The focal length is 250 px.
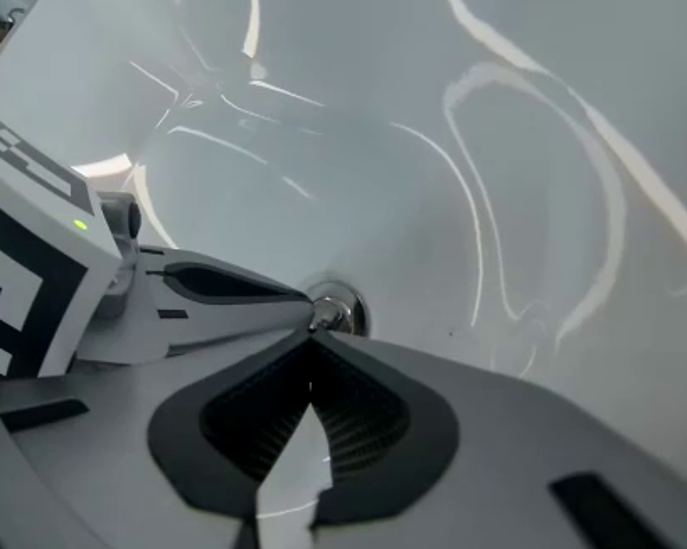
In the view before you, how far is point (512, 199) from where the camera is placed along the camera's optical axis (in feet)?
0.407

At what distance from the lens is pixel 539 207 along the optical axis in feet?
0.380

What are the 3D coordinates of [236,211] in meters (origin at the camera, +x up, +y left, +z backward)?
(0.068, 0.120, -0.263)

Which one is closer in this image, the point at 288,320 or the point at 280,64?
the point at 288,320

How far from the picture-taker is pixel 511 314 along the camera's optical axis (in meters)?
0.132

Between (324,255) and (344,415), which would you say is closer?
(344,415)

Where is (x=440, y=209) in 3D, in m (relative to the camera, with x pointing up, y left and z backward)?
(0.037, -0.060, -0.149)

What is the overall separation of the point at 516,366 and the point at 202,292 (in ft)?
0.575

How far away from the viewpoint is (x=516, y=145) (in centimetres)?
11.4

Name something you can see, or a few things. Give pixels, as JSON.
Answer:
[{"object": "stopper", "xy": [337, 309]}]

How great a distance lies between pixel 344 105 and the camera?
0.174 metres

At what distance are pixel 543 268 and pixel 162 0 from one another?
0.523m

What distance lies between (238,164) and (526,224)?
28.5 cm

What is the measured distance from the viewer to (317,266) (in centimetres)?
21.0

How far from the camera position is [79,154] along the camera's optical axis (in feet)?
1.321

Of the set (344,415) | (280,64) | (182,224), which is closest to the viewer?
(344,415)

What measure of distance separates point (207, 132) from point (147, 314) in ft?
1.074

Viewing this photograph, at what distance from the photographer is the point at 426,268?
0.529 ft
